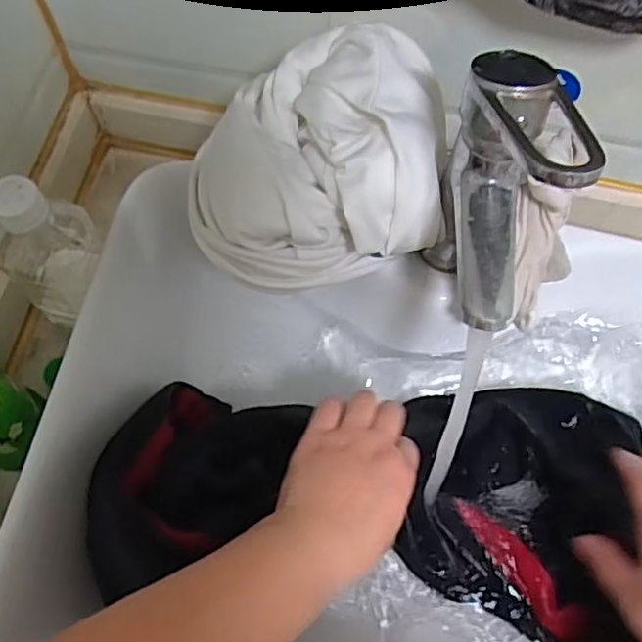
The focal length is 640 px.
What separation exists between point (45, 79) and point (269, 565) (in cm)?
44.3

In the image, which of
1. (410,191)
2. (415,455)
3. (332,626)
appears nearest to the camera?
(410,191)

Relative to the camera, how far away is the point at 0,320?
53.3cm

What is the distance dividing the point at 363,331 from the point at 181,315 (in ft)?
0.50

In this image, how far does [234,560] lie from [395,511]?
0.10 m

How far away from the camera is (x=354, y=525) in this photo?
1.177 ft

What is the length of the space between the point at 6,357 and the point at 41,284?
9.0cm

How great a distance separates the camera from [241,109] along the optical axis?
415 millimetres

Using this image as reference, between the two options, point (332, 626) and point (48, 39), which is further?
point (48, 39)

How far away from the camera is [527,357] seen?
1.737 ft

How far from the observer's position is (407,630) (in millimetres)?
458

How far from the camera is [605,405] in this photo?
0.50m

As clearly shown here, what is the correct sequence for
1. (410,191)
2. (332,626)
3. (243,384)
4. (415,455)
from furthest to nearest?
1. (243,384)
2. (332,626)
3. (415,455)
4. (410,191)

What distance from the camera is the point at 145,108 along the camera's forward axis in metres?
0.60

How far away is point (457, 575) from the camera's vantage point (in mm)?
458

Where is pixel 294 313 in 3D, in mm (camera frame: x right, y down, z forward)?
(-23, -6, 541)

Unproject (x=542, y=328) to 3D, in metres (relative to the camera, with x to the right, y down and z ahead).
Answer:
(0.182, 0.006, 0.525)

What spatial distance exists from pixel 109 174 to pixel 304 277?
0.31 m

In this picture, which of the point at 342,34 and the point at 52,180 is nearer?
the point at 342,34

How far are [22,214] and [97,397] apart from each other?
5.06 inches

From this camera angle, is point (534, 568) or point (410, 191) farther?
point (534, 568)

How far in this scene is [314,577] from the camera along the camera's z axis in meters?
0.34

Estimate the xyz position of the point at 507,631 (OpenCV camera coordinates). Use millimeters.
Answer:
(135, 224, 460)
